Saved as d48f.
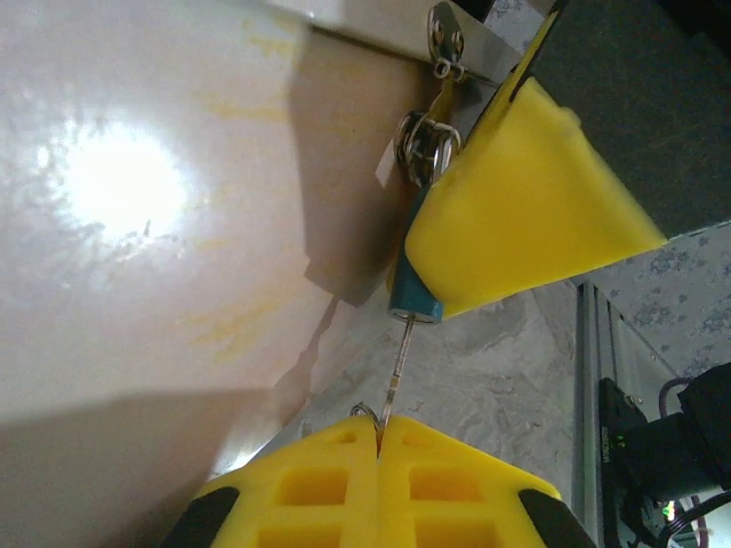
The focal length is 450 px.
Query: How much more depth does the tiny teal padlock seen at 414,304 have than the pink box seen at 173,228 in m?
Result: 0.036 meters.
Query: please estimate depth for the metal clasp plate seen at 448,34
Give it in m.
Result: 0.092 meters.
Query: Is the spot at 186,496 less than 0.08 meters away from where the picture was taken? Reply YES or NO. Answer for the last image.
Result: YES.
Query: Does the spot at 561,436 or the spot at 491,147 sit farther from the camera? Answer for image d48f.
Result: The spot at 561,436.
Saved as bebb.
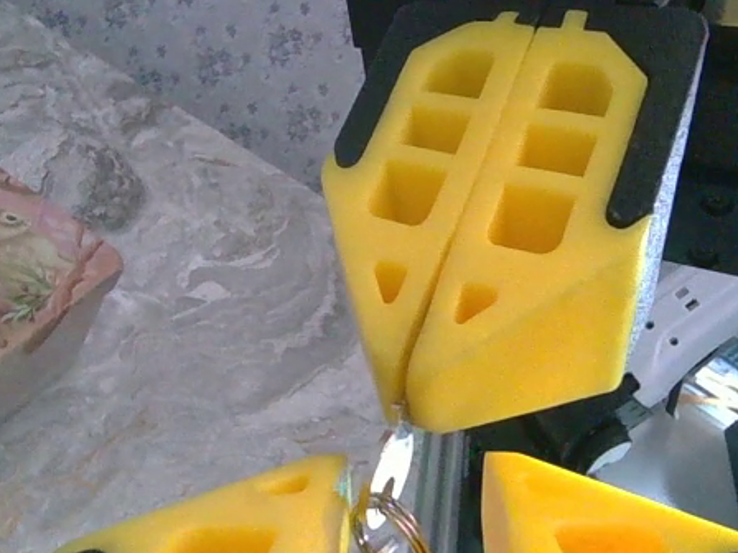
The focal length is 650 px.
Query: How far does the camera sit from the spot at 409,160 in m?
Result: 0.098 meters.
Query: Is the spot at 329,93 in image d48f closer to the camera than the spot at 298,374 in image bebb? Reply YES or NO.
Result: YES.
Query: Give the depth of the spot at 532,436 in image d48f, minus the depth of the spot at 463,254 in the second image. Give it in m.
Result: 0.260 meters.
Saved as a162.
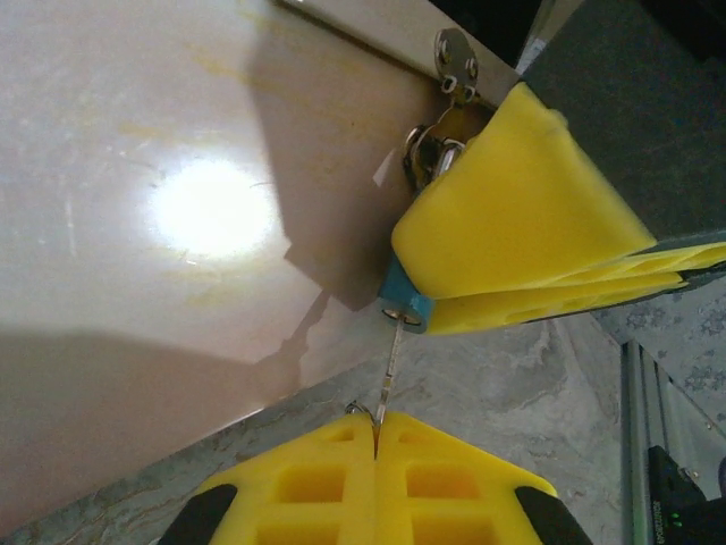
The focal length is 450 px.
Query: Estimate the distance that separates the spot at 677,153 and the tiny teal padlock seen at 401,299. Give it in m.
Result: 0.053 meters.
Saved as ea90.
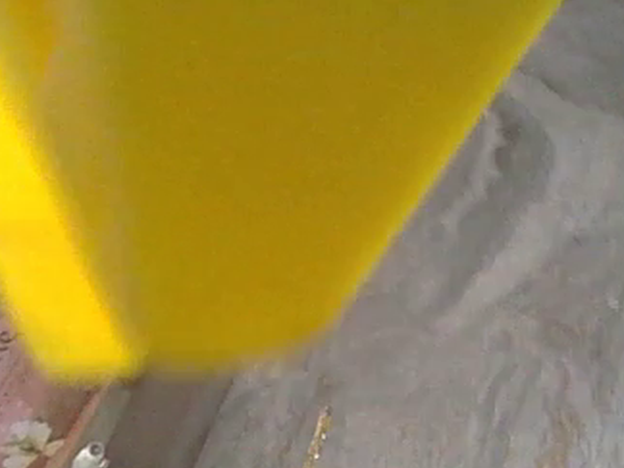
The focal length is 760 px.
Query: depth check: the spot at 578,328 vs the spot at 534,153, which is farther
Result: The spot at 534,153.
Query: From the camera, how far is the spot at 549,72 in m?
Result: 0.535 meters.
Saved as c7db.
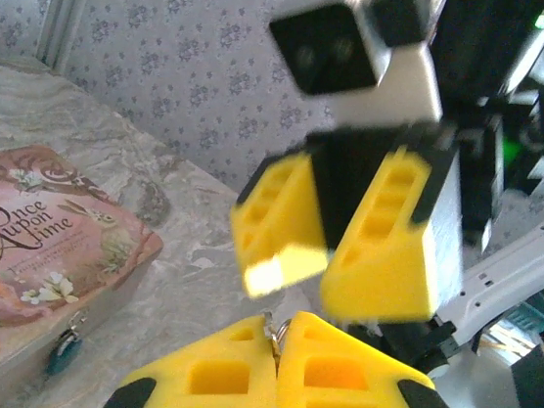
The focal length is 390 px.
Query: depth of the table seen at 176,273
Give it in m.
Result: 0.491 meters.
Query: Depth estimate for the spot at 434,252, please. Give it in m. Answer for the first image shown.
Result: 0.080 meters.
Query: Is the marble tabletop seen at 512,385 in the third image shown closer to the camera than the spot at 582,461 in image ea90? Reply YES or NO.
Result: NO.
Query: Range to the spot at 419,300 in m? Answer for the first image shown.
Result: 0.086 meters.
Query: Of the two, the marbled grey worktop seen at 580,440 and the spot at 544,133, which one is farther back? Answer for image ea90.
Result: The spot at 544,133.
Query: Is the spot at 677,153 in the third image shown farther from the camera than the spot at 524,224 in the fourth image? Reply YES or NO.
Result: NO.
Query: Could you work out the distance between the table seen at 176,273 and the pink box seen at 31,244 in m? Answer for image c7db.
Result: 0.203 meters.
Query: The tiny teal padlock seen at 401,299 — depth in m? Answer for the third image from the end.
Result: 0.086 meters.
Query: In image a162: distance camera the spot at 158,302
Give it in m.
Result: 0.065 meters.
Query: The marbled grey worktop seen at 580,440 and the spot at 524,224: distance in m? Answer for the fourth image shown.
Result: 0.142 meters.
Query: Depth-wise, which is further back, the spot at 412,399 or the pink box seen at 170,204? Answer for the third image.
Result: The spot at 412,399.
